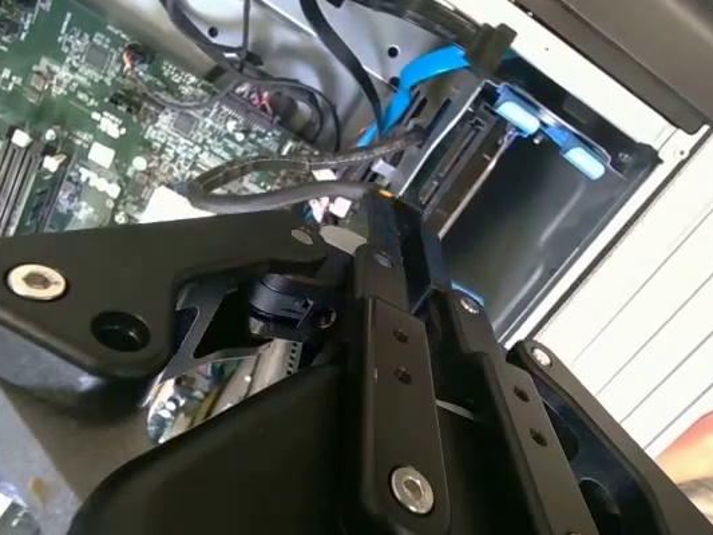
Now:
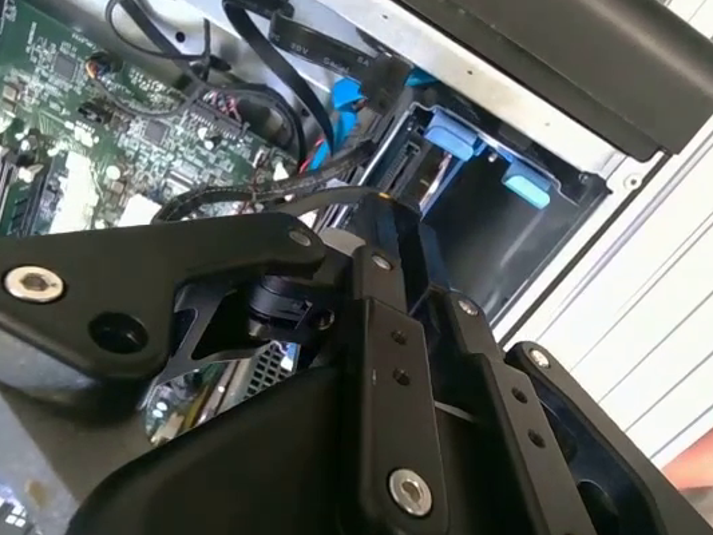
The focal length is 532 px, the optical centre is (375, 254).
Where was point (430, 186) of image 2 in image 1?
[490, 161]
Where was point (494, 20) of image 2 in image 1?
[572, 2]
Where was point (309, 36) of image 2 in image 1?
[422, 6]
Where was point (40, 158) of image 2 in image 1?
[63, 148]
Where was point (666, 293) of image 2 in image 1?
[663, 286]
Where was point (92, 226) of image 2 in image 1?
[111, 219]
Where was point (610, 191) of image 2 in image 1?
[661, 161]
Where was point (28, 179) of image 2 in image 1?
[53, 169]
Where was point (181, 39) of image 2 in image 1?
[214, 34]
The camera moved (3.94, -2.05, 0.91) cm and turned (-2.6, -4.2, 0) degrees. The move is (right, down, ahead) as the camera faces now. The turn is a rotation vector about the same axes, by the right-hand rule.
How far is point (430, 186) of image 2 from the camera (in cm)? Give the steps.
Same point in image 1: (490, 161)
Lens distortion: small
Corrected for the turn = (490, 161) rotated by (2.6, 4.2, 0) degrees = (533, 134)
Parallax in x = 533 - 430 = 103 px
Pixels from centre = 533 - 375 = 158 px
Depth = (focal length * move right - pixels from centre * move ahead) / parallax = (532 * 3.94 - 158 * 0.91) / 103 = (2096.08 - 143.78) / 103 = 1952.3 / 103 = 19.0 cm
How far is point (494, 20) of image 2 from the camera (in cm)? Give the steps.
Same point in image 1: (572, 2)
Lens distortion: small
Corrected for the turn = (572, 2) rotated by (2.6, 4.2, 0) degrees = (623, -37)
Parallax in x = 623 - 494 = 129 px
Pixels from centre = 623 - 375 = 248 px
Depth = (focal length * move right - pixels from centre * move ahead) / parallax = (532 * 3.94 - 248 * 0.91) / 129 = (2096.08 - 225.68) / 129 = 1870.4 / 129 = 14.5 cm
